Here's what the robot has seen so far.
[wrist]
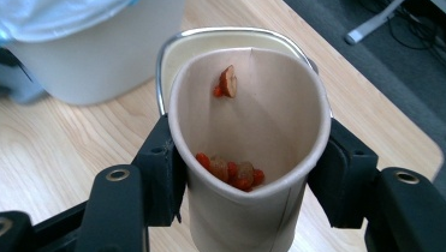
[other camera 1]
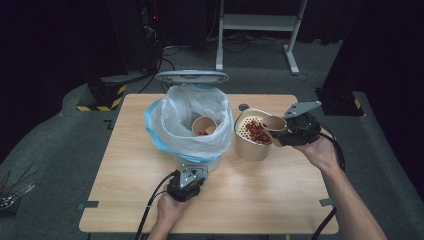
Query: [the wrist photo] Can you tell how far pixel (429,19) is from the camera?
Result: Roughly 1.69 meters.
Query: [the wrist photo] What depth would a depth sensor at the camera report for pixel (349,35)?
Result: The camera is 1.44 meters from pixel (349,35).
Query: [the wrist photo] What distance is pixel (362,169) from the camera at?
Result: Depth: 0.07 meters.
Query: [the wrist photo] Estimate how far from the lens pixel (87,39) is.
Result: It's about 0.21 meters away.
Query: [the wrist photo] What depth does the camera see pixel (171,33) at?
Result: About 0.29 meters from the camera.
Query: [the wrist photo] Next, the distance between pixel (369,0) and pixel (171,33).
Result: About 1.87 meters apart.
